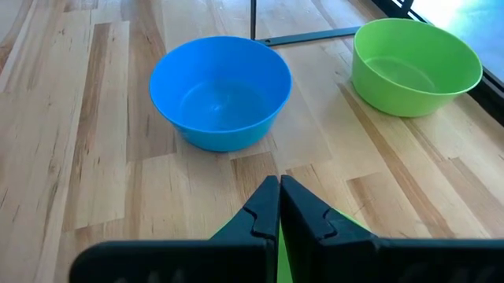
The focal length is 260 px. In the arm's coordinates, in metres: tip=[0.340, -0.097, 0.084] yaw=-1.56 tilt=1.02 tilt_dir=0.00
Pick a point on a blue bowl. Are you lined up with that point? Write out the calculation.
Blue bowl: pixel (220, 90)
Spot straight below the gripper: (269, 249)
Offset right in the picture ≈ -0.047 m
Offset up in the picture ≈ 0.158 m
Picture right, in the arm's axes = (cos(yaw), sin(yaw)) = (cos(-1.56), sin(-1.56)) = (0.011, -1.000)
Picture up, in the arm's axes = (-sin(yaw), cos(yaw)) = (1.000, 0.011)
Move = offset right × picture right + offset up × picture up = -0.047 × (0.011, -1.000) + 0.158 × (1.000, 0.011) = (0.157, 0.049) m
Goal = tip + move = (0.340, -0.097) + (0.157, 0.049) = (0.497, -0.048) m
Distance to move = √(0.157² + 0.049²) = 0.164 m
Lined up (within 0.02 m)? 0.164 ≥ 0.02, so no
